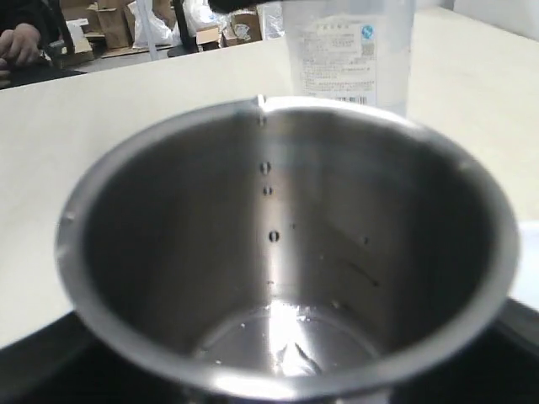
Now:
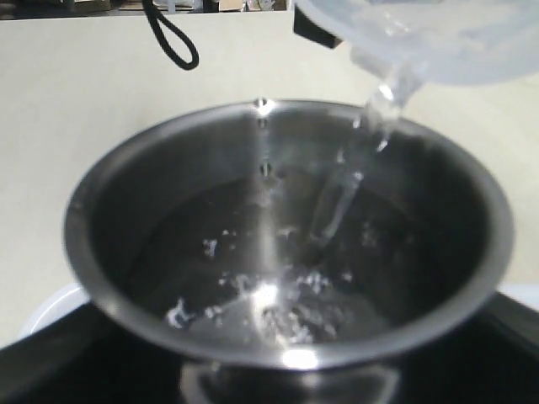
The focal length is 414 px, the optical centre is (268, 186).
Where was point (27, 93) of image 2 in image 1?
[44, 147]
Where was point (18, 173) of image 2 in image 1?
[52, 211]
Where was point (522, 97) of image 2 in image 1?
[463, 85]
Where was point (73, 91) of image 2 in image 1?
[83, 139]
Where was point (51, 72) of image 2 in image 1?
[61, 126]
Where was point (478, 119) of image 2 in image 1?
[425, 109]
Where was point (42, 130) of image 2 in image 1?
[63, 175]
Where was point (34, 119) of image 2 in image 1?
[55, 166]
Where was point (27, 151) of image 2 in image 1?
[55, 194]
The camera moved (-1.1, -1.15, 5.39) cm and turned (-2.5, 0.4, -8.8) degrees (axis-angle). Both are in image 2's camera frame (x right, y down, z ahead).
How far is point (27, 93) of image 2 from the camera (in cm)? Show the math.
In image 1: (44, 147)
Lens distortion: small
Corrected for the turn = (44, 147) rotated by (2.5, -0.4, 8.8) degrees = (49, 94)
Parallax in x = 49 - 27 = 22 px
Pixels from centre = 49 - 268 = -219 px
Depth = (focal length * move right - pixels from centre * move ahead) / parallax = (414 * (-1.1) - (-219) * 5.39) / 22 = (-455.4 - (-1180.41)) / 22 = 725.01 / 22 = 33.0 cm
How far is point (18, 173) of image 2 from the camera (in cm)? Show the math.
In image 1: (52, 211)
Lens distortion: small
Corrected for the turn = (52, 211) rotated by (2.5, -0.4, 8.8) degrees = (48, 159)
Parallax in x = 48 - 18 = 30 px
Pixels from centre = 48 - 268 = -220 px
Depth = (focal length * move right - pixels from centre * move ahead) / parallax = (414 * (-1.1) - (-220) * 5.39) / 30 = (-455.4 - (-1185.8)) / 30 = 730.4 / 30 = 24.3 cm
